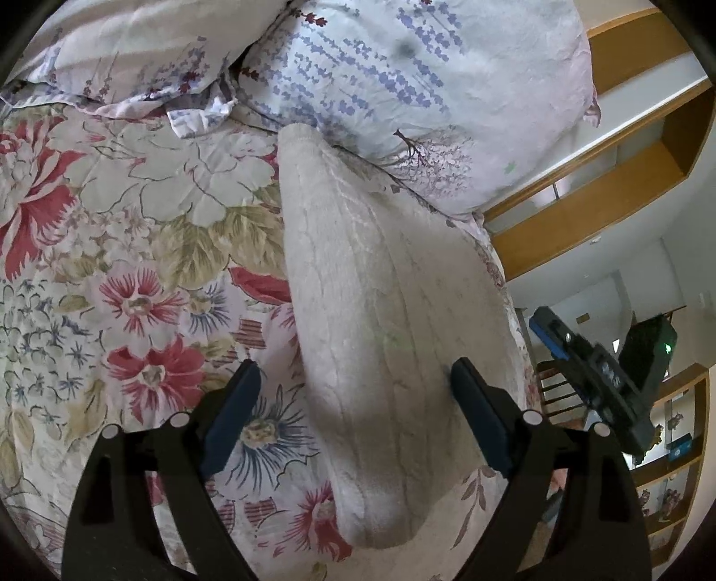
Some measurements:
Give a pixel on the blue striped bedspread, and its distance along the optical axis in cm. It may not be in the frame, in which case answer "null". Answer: null
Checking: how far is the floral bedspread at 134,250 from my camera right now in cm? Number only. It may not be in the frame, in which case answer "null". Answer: 9.9
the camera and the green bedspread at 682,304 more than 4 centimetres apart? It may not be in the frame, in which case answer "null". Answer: null
